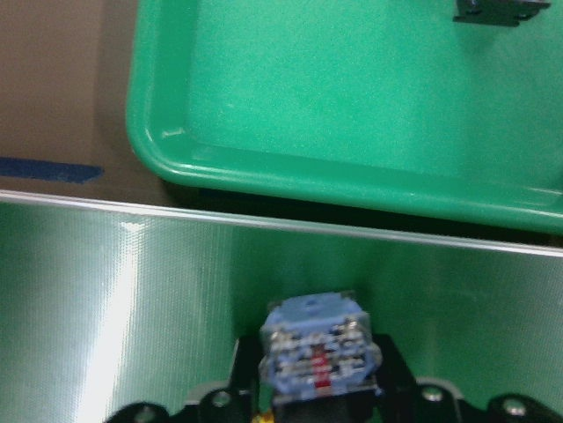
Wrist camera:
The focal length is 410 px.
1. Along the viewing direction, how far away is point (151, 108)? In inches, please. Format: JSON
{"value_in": 7.4}
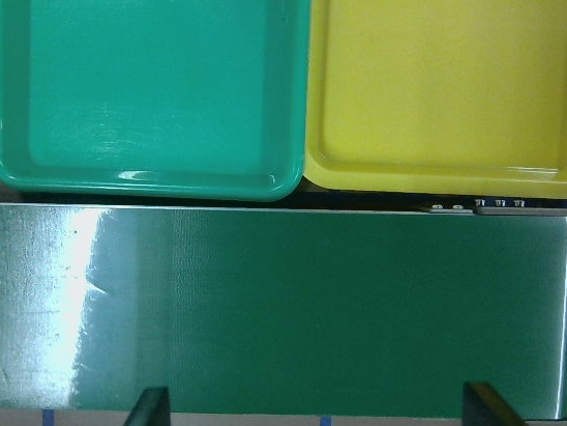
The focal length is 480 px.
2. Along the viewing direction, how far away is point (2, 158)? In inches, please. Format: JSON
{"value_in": 15.1}
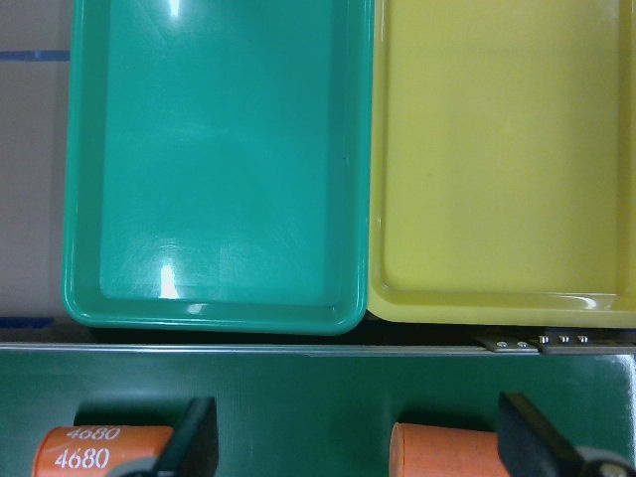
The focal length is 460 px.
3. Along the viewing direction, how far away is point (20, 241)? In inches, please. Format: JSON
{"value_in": 16.0}
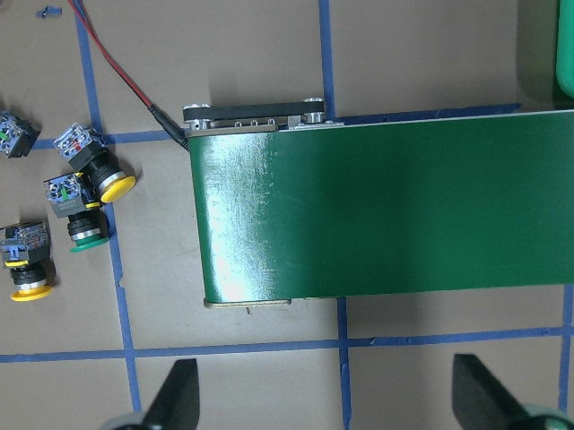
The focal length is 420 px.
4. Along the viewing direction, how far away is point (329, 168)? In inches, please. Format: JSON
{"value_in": 14.0}
